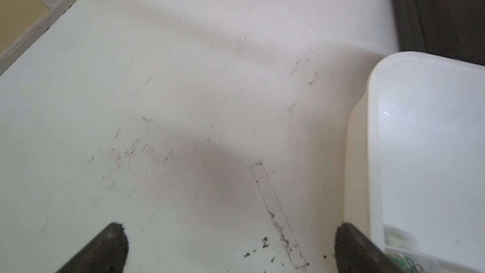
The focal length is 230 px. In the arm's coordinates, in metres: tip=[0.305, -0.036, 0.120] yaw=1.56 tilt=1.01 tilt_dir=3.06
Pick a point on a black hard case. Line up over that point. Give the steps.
Black hard case: pixel (478, 2)
Spot straight below the gripper: (217, 244)
Error right in the image ≈ 0.267 m
Error up in the image ≈ 0.208 m
Image right, in the arm's axes = (cos(yaw), sin(yaw)) = (cos(1.56), sin(1.56)) = (0.011, 1.000)
Image up, in the arm's axes = (-sin(yaw), cos(yaw)) = (-1.000, 0.011)
Move = error right × image right + error up × image up = 0.267 × (0.011, 1.000) + 0.208 × (-1.000, 0.011) = (-0.205, 0.269) m
New position = tip + move = (0.305, -0.036) + (-0.205, 0.269) = (0.100, 0.233) m
Distance to move = √((-0.205)² + 0.269²) = 0.338 m
Already lined up (within 0.02 m)? 0.338 ≥ 0.02, so no
